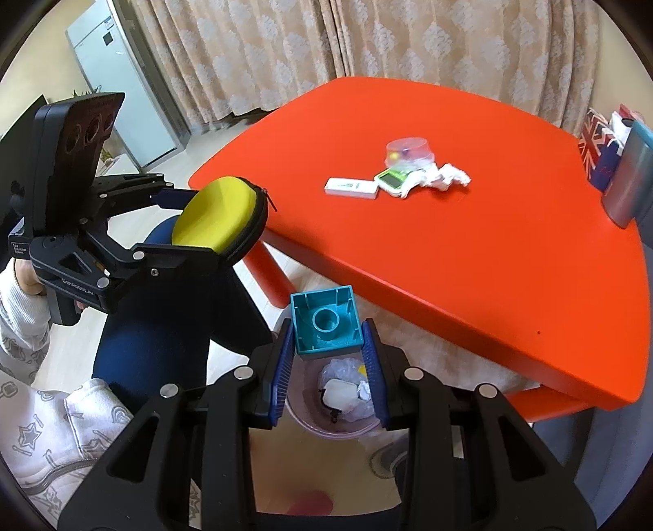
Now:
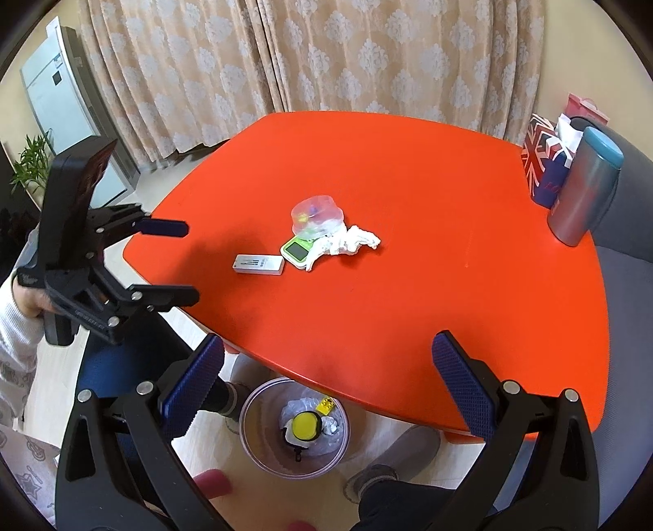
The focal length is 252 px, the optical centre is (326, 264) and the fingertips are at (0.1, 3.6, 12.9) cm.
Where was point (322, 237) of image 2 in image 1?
[416, 170]
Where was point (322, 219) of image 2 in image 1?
[416, 156]
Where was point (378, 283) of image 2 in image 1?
[467, 217]
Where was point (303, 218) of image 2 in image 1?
[396, 154]
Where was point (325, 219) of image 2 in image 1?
[419, 157]
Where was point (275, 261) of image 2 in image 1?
[371, 186]
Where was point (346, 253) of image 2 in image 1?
[438, 187]
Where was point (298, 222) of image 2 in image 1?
[392, 157]
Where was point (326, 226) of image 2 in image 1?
[419, 162]
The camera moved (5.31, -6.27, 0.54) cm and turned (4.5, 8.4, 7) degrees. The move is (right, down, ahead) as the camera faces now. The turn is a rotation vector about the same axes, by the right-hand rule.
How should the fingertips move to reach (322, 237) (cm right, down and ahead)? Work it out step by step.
In image 1: (416, 170)
Lens distortion: too large to triangulate
Depth ≈ 26.6 cm
Right of the camera = (x − centre x) × depth / focal length = (322 − 326) × 26.6 / 252 = -0.4 cm
Down from the camera = (y − centre y) × depth / focal length = (237 − 264) × 26.6 / 252 = -2.9 cm
From the fingertips = (right, down, depth) − fingertips = (-0.4, -2.9, 26.6) − (0.1, 3.6, 12.9) = (-0.5, -6.5, 13.7) cm
Between the fingers? no
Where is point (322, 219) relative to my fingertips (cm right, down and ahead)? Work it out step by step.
In image 1: (416, 156)
Lens distortion: too large to triangulate
Depth ≈ 26.7 cm
Right of the camera = (x − centre x) × depth / focal length = (322 − 326) × 26.7 / 252 = -0.4 cm
Down from the camera = (y − centre y) × depth / focal length = (219 − 264) × 26.7 / 252 = -4.8 cm
From the fingertips = (right, down, depth) − fingertips = (-0.4, -4.8, 26.7) − (0.1, 3.6, 12.9) = (-0.5, -8.4, 13.8) cm
Between the fingers? no
